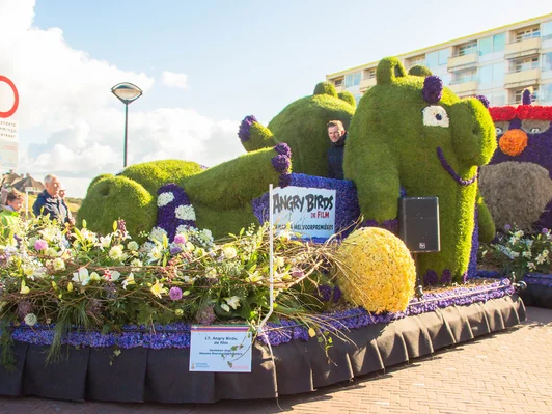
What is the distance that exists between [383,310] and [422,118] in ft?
10.5

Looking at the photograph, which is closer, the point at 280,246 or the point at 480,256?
the point at 280,246

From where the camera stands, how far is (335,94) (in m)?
9.45

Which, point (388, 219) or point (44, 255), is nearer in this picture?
point (44, 255)

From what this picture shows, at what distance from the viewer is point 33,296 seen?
4.12m

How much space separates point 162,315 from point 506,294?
16.6 feet

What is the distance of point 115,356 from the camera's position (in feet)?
13.2

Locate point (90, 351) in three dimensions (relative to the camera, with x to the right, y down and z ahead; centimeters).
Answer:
(-146, 114, 406)

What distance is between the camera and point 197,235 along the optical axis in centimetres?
511

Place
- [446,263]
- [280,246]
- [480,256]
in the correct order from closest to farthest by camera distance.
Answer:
[280,246] → [446,263] → [480,256]

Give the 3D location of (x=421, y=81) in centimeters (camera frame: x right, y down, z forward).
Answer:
(208, -179, 749)

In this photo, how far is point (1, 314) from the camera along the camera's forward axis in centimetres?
421

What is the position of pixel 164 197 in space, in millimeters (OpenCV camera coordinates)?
(-1319, -111, 6132)

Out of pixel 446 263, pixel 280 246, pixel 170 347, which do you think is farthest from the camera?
pixel 446 263

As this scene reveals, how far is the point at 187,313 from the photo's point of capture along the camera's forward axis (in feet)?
13.7

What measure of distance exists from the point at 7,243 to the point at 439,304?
4488 mm

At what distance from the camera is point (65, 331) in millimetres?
4063

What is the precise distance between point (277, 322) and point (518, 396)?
2179 mm

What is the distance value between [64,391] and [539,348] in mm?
5162

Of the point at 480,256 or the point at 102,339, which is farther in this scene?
the point at 480,256

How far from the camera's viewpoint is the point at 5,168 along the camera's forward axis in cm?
613

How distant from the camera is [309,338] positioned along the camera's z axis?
14.4ft

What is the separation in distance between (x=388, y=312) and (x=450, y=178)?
112 inches
